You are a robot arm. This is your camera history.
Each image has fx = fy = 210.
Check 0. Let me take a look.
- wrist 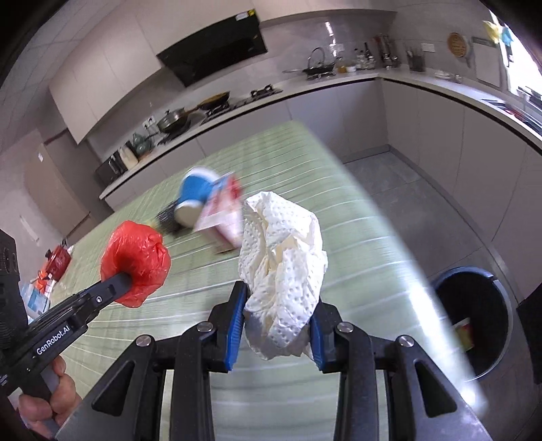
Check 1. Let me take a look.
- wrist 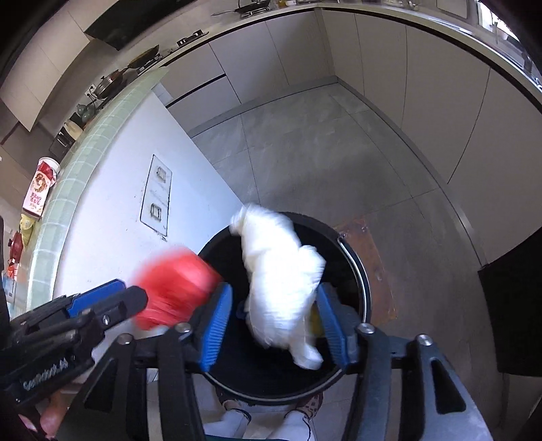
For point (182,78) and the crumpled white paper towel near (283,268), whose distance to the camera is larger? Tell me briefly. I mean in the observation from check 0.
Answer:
Point (182,78), I'd say.
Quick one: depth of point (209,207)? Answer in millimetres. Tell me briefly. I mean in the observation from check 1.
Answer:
626 millimeters, roughly.
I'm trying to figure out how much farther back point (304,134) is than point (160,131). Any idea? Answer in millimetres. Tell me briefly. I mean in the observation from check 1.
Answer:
Roughly 800 millimeters.
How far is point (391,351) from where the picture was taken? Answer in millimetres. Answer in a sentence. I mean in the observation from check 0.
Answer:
Its depth is about 61 millimeters.
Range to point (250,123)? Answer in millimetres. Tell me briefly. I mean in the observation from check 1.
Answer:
Approximately 1463 millimeters.
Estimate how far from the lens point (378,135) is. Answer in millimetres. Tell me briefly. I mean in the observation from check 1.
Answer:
1066 millimeters from the camera.
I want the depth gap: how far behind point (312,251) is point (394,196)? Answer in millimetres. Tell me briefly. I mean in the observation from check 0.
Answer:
Around 1238 millimeters, I think.
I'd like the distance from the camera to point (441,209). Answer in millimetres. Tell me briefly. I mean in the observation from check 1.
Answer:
Maybe 788 millimeters.
